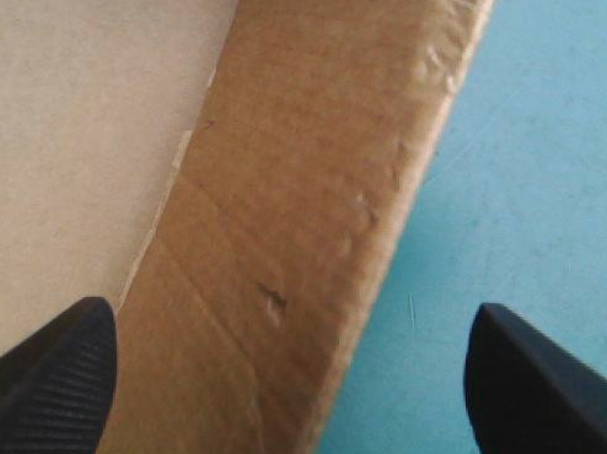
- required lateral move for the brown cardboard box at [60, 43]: Left
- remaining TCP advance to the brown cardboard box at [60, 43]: 0.117 m
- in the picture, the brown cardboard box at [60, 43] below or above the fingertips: Above
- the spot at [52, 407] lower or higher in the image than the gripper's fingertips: Lower
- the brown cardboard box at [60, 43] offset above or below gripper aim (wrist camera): Up: 0.043 m
